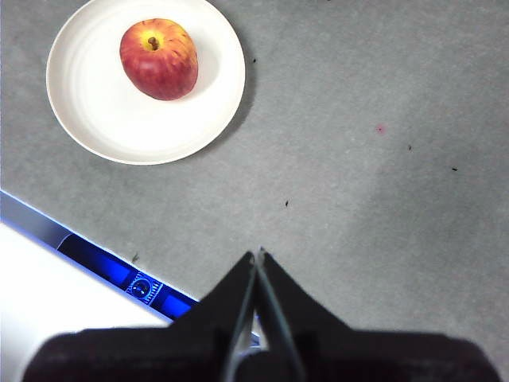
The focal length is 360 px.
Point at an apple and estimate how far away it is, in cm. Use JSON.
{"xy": [157, 51], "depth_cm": 32.3}
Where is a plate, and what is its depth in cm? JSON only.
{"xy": [126, 126], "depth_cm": 37.8}
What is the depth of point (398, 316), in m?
0.362
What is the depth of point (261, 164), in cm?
38.3
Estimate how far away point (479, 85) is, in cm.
40.8
